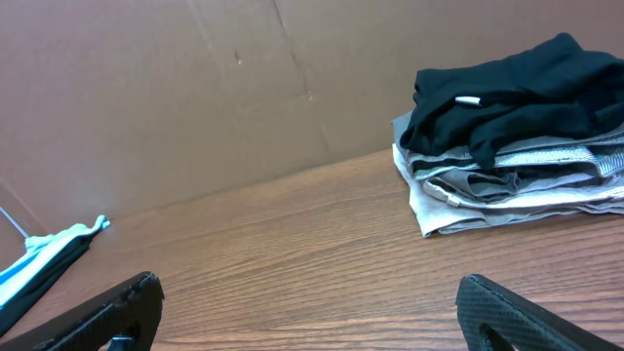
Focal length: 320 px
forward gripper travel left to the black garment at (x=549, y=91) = 0.23 m
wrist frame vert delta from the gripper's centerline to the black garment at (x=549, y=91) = 0.02 m up
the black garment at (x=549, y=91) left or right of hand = right
